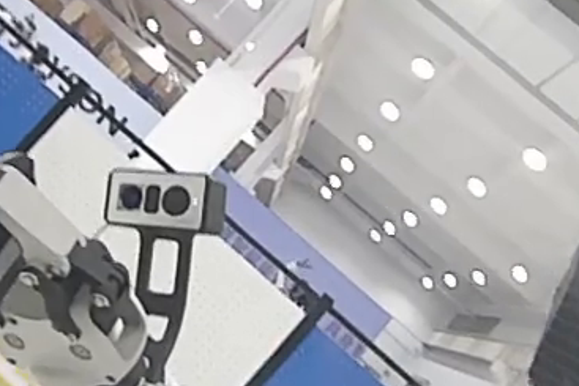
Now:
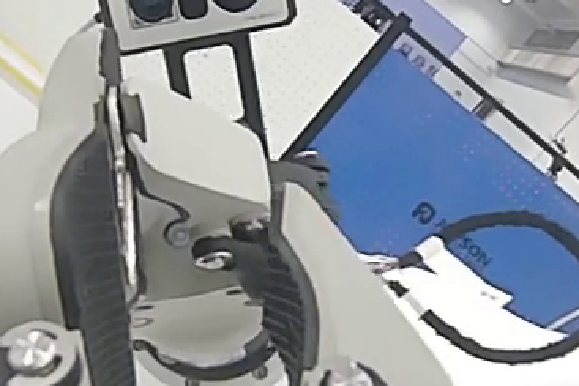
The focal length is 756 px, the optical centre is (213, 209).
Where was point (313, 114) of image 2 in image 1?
[243, 383]
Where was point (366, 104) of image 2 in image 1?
[293, 380]
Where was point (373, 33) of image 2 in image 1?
[299, 312]
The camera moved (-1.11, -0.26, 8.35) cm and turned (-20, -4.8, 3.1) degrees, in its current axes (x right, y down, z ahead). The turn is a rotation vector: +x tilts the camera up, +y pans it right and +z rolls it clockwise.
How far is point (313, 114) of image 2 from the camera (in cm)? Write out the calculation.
In image 1: (243, 383)
Lens distortion: small
Without the rotation = (243, 383) rotated by (20, 4.8, -3.1) degrees = (308, 112)
Shift in x = 308 - 313 = -5 px, too small to triangulate
Estimated depth ~ 323.9 cm
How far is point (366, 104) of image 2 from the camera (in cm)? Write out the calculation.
In image 1: (293, 380)
Lens distortion: small
Without the rotation = (293, 380) rotated by (20, 4.8, -3.1) degrees = (359, 107)
Shift in x = 359 - 366 = -7 px, too small to triangulate
Estimated depth ~ 319.8 cm
